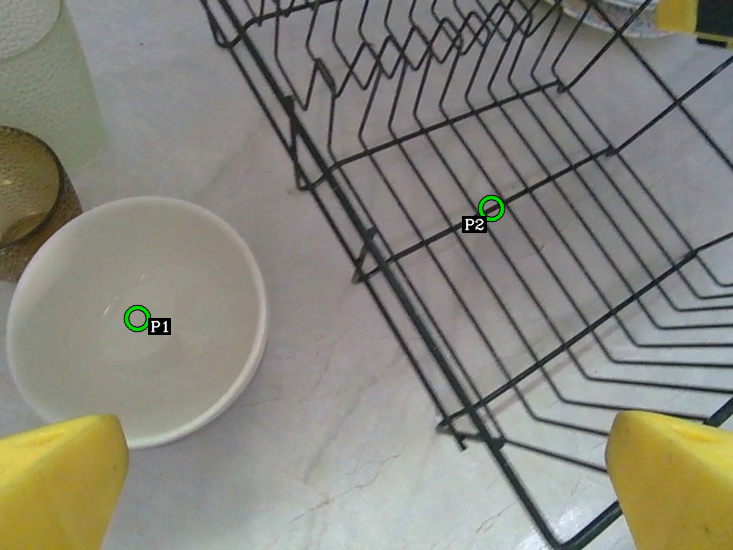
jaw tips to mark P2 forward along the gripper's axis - 11.6 inches
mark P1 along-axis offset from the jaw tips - 7.1 inches
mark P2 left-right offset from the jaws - Right: 4.1 inches
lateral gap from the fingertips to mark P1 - Left: 5.5 inches
